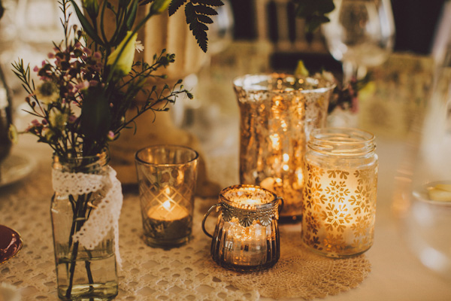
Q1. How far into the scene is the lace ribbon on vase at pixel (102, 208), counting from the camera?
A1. 25.2 in

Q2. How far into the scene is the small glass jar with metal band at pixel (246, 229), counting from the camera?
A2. 27.8 in

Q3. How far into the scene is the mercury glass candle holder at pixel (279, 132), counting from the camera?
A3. 31.5 in

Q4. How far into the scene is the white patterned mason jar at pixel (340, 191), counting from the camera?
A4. 28.9 in

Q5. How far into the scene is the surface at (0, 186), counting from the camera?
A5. 35.3 in

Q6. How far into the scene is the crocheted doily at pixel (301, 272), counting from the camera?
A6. 28.3 in

